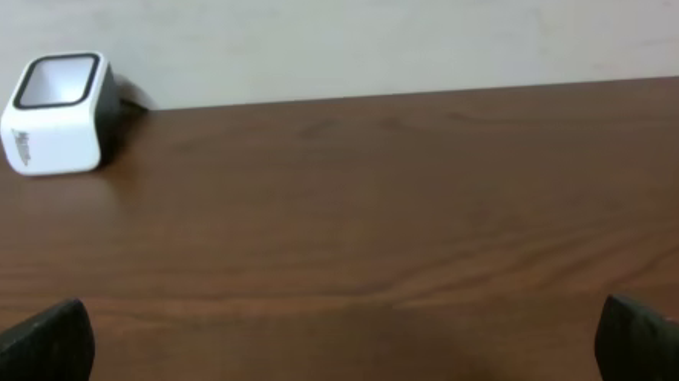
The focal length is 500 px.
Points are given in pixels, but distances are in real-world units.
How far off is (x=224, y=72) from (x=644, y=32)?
513 millimetres

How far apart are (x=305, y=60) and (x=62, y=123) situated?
0.27m

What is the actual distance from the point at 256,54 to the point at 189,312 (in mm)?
344

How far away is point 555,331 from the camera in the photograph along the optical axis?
1.001 feet

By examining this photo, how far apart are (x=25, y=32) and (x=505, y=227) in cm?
54.5

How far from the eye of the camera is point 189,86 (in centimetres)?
59.2

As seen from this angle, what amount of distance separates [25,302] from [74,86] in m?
0.24

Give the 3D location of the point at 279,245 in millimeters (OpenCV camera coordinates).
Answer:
(-45, 42, 382)

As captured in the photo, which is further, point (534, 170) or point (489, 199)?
point (534, 170)

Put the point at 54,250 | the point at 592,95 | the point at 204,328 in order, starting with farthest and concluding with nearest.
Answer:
the point at 592,95 > the point at 54,250 > the point at 204,328

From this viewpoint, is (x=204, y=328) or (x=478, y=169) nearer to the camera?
(x=204, y=328)

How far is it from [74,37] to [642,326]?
2.019 feet

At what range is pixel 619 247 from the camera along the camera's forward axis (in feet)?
1.20

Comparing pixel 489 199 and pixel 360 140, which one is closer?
pixel 489 199

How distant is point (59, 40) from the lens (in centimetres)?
55.1

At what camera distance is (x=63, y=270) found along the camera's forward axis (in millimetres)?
369

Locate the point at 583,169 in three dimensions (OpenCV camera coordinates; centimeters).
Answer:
(22.4, -2.0, 45.5)

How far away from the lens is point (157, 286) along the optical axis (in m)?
0.35

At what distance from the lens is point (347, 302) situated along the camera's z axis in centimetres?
33.2

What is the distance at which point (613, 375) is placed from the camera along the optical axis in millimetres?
94

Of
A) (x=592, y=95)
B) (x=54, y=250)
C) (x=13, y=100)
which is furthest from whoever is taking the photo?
(x=592, y=95)

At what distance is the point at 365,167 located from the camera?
1.548 ft

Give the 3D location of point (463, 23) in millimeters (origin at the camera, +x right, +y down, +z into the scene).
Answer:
(146, -196, 573)
